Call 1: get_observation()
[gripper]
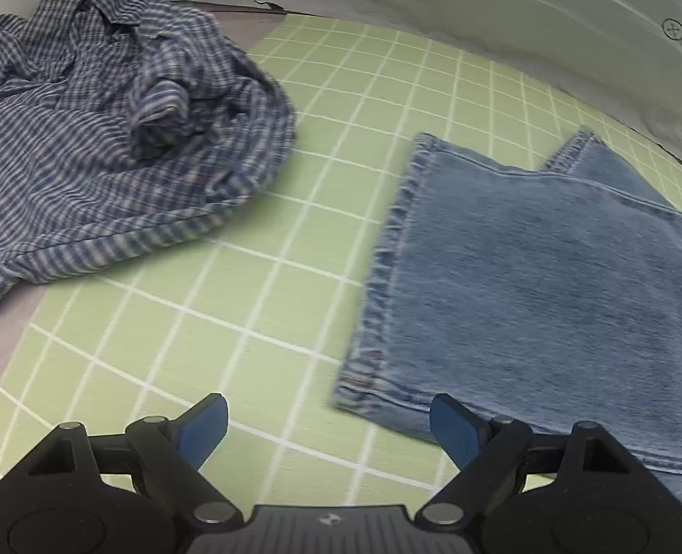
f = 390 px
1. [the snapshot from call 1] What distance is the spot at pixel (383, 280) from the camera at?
about 0.232 m
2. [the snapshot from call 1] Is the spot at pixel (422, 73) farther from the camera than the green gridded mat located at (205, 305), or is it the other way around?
the spot at pixel (422, 73)
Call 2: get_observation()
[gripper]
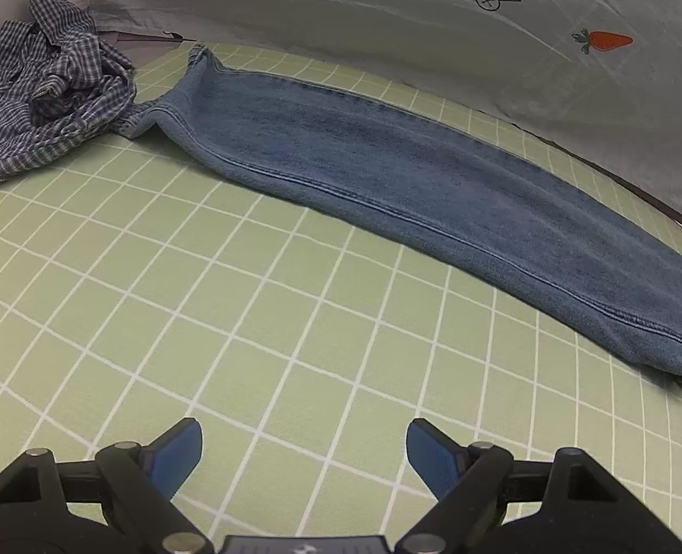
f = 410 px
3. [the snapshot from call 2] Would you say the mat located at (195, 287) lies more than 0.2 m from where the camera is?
yes
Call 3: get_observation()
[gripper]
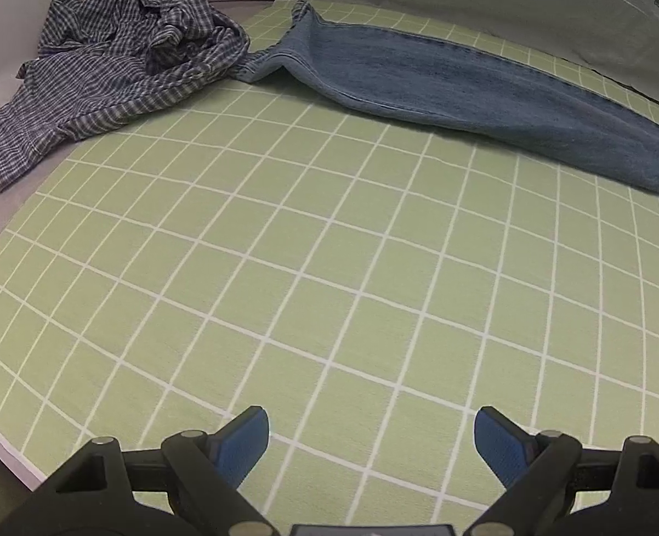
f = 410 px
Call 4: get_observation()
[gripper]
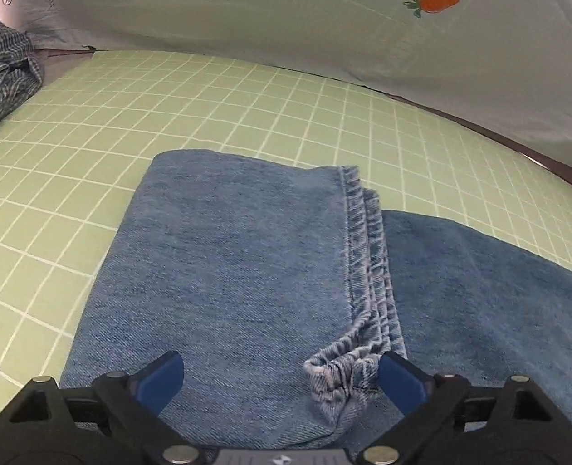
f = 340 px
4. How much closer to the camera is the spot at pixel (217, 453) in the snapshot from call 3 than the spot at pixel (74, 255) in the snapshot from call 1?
0.106 m
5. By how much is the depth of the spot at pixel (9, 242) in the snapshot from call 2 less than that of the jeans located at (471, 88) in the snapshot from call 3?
0.139 m
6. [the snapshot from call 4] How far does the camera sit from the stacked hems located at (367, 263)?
about 0.235 m
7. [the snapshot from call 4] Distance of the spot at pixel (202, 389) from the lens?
about 0.164 m
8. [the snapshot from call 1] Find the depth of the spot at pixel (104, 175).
about 0.238 m
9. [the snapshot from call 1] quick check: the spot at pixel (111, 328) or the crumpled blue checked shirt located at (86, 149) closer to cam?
the spot at pixel (111, 328)
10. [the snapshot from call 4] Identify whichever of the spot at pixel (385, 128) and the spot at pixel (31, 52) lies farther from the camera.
the spot at pixel (31, 52)
